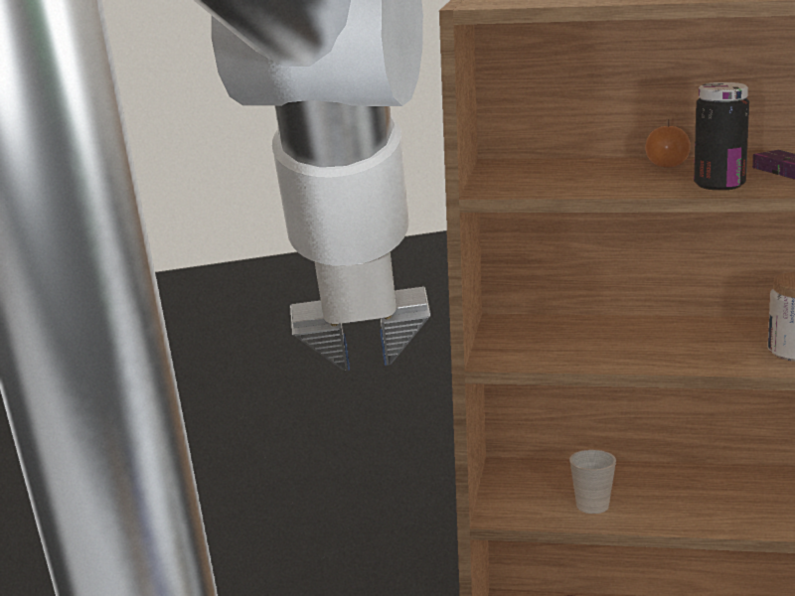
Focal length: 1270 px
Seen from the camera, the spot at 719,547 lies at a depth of 1.79 m.
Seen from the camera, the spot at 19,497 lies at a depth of 3.12 m.
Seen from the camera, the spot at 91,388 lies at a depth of 0.46 m.
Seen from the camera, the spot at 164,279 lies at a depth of 4.73 m.
